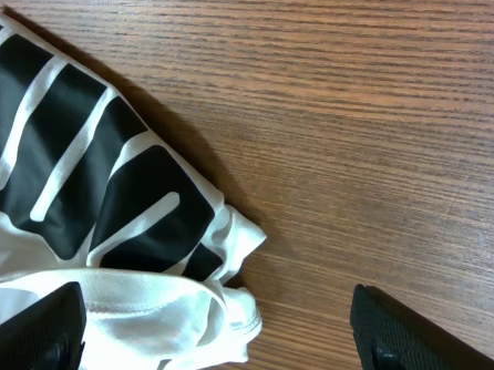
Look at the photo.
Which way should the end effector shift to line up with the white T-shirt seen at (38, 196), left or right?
Left.
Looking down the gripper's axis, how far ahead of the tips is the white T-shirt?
About 8 cm.
